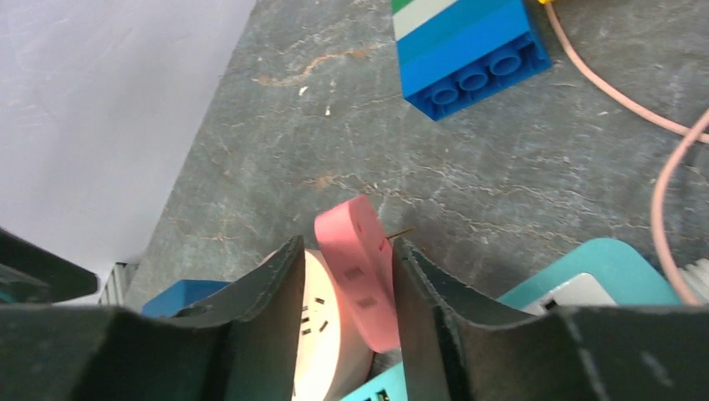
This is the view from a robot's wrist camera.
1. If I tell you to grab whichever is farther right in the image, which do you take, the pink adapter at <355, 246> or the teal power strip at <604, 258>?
The teal power strip
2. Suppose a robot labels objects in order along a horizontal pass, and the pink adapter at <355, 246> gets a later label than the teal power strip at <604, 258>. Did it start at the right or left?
Right
